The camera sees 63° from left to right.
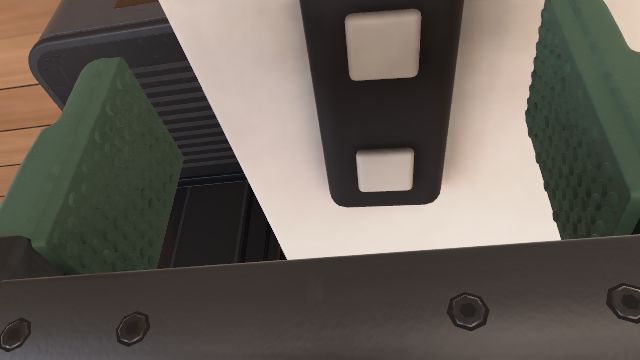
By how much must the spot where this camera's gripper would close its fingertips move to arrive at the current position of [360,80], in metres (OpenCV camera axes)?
(0.009, -0.007, 0.027)

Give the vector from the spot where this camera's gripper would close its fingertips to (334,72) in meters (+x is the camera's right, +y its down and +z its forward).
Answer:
(0.001, -0.009, 0.025)

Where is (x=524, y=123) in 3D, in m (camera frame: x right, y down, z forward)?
(0.074, -0.021, 0.188)

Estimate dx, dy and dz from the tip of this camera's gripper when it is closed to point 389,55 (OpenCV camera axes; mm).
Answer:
(16, -12, 14)

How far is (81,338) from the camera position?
6.9 cm

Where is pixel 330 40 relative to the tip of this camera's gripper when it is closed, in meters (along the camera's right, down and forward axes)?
(0.000, -0.016, 0.016)

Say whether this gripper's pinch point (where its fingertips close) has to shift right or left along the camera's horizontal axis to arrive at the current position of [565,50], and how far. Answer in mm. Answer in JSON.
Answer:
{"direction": "right", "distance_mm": 43}

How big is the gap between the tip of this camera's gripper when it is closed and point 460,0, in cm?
4.2

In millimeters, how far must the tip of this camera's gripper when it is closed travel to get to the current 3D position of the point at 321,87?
31

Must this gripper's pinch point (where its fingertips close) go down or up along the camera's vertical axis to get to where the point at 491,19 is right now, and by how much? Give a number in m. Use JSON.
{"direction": "up", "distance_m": 0.025}

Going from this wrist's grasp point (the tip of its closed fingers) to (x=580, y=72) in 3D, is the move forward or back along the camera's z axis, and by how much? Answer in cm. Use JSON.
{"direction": "back", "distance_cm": 3.8}

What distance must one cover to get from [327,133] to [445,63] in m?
0.05

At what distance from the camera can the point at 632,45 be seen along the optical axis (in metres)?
0.16

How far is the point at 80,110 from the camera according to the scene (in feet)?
0.37

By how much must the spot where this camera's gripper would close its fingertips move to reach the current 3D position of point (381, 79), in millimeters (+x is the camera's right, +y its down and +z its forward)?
(15, -7, 26)

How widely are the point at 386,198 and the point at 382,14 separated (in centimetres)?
8.6

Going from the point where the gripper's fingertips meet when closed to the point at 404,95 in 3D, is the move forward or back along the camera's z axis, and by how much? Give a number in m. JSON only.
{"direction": "forward", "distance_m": 0.031}

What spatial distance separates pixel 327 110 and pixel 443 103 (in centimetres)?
3.7

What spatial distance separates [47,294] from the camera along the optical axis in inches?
2.95

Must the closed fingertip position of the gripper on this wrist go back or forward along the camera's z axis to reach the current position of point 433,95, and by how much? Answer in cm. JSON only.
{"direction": "forward", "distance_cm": 3.1}
